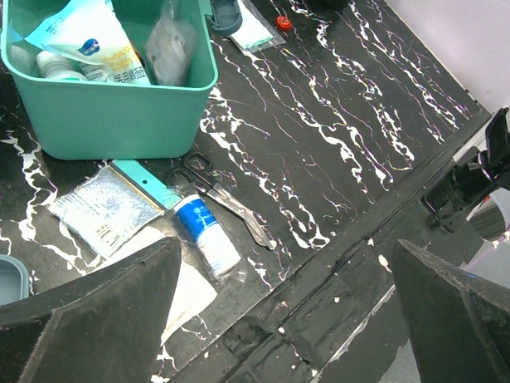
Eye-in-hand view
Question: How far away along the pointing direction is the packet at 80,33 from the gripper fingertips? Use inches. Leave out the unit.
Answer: 9.7

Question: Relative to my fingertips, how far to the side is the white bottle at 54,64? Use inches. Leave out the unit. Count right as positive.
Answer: -8.8

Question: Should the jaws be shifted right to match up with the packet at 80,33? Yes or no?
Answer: No

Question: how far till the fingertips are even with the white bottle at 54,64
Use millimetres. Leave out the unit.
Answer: 237

